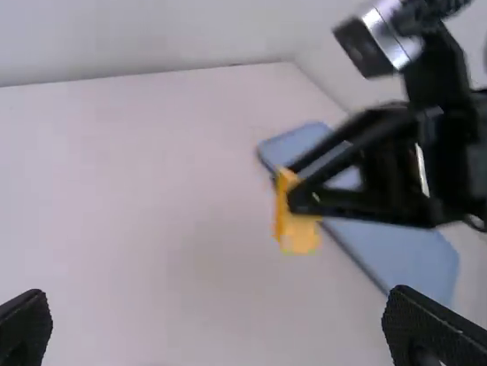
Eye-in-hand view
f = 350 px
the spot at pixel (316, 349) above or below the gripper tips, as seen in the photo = below
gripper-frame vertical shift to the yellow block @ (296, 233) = 6 centimetres down
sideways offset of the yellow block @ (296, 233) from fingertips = 5 centimetres right
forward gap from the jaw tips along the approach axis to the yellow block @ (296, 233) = 12 centimetres
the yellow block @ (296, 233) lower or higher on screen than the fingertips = higher
